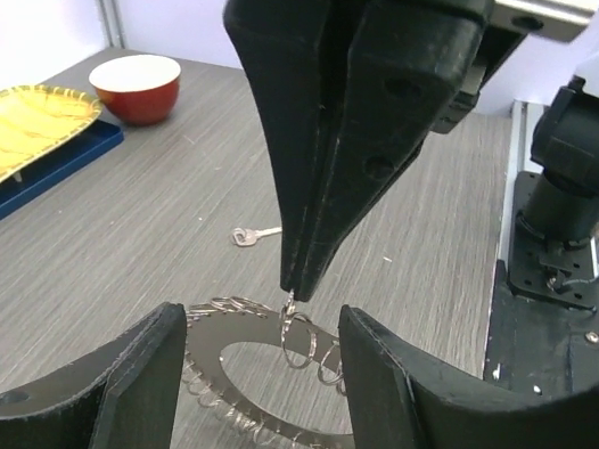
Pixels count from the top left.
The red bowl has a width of 10.1 centimeters.
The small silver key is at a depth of 44.5 centimeters.
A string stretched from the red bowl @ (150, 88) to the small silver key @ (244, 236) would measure 24.7 centimeters.
